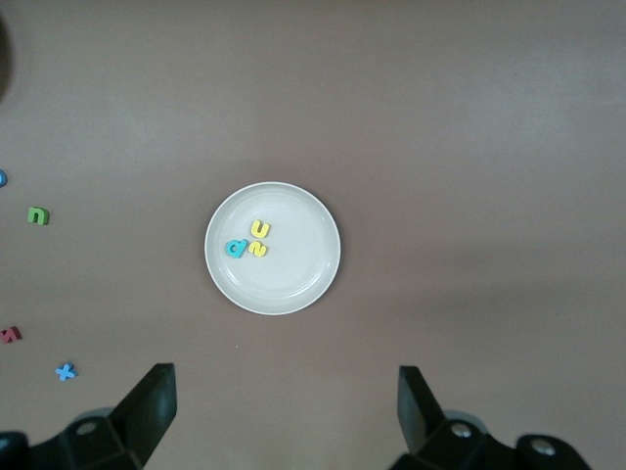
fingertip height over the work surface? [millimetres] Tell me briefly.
The drop is 417 mm.

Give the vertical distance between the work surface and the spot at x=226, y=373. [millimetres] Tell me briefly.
Its height is 0 mm.

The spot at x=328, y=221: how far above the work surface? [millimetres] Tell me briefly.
Its height is 21 mm.

